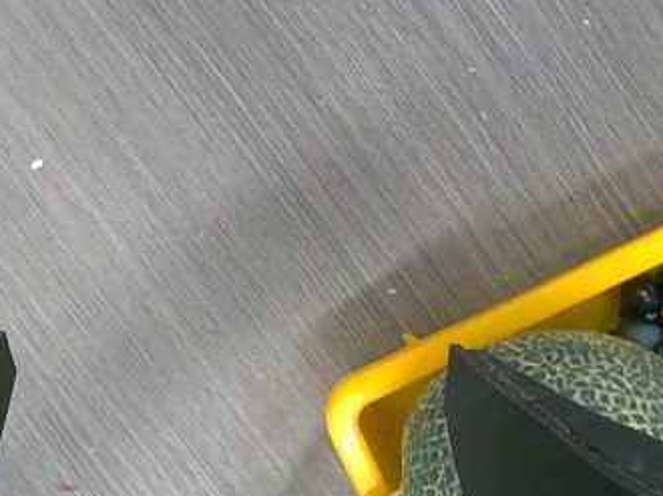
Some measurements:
Query: Tell me how far the end effector's fingertips are from the melon at pixel 432,470.
Result: Looks like 5.2 inches.
